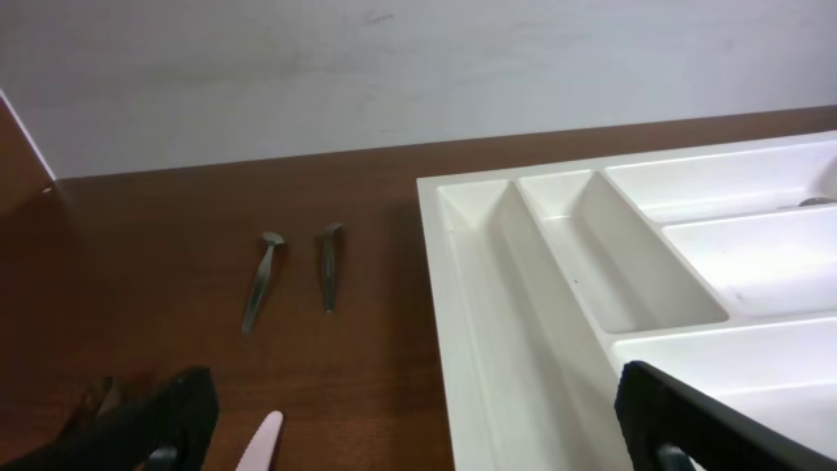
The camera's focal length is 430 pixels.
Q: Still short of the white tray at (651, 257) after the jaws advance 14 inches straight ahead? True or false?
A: false
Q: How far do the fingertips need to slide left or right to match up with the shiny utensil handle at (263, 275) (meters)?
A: 0.146 meters to the left
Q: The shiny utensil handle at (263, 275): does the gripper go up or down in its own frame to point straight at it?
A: down
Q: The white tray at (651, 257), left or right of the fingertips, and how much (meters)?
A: 0.176 meters to the right
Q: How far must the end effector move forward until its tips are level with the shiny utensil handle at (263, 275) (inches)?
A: 10.5 inches
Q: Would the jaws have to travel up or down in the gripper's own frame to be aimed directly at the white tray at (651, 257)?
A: down
